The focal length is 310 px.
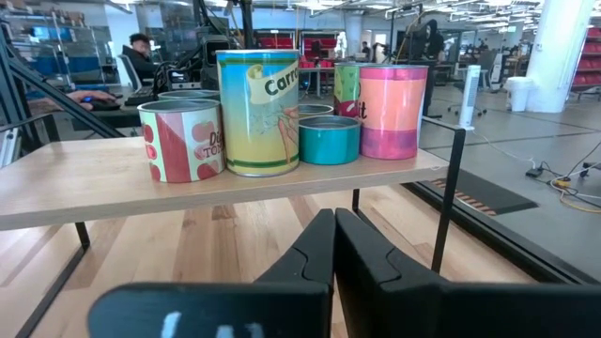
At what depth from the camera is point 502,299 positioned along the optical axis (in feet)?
0.109

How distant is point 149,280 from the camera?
0.350 meters

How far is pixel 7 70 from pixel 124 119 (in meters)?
0.515

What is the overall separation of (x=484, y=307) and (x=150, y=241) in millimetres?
462

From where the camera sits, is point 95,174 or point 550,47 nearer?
point 95,174

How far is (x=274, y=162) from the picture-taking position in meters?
0.252

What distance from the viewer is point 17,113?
0.611 meters

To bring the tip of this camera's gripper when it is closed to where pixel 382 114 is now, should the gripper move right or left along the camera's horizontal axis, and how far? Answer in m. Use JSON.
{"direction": "right", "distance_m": 0.060}

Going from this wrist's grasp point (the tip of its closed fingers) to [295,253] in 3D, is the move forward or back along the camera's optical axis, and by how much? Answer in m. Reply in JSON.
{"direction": "back", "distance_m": 0.037}

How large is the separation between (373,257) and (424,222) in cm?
43.0

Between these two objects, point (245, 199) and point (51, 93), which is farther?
point (51, 93)

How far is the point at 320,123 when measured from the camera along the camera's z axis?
30.2 cm

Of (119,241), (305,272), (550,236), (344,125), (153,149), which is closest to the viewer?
(305,272)

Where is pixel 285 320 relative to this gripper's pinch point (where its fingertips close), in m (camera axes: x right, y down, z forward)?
(-0.013, -0.001, -0.075)

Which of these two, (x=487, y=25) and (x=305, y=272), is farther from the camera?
(x=487, y=25)

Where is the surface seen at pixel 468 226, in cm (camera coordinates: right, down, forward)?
(23.6, 8.0, 43.6)

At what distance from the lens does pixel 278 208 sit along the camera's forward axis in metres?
0.511

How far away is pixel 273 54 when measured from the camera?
0.224m

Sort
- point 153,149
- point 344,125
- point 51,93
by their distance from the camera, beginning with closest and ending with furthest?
point 153,149
point 344,125
point 51,93

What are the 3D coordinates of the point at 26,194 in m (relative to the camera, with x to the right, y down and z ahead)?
(-0.205, 0.017, 0.223)

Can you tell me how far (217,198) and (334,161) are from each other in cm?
10.8

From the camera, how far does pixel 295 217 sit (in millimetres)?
485

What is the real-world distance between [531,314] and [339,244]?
0.055 metres

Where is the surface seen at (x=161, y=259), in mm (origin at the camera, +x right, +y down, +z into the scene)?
(-184, 113, 387)

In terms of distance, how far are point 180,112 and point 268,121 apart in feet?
0.212

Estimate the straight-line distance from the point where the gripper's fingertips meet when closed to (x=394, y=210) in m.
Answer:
0.407

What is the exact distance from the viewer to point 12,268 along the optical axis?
36.4 centimetres
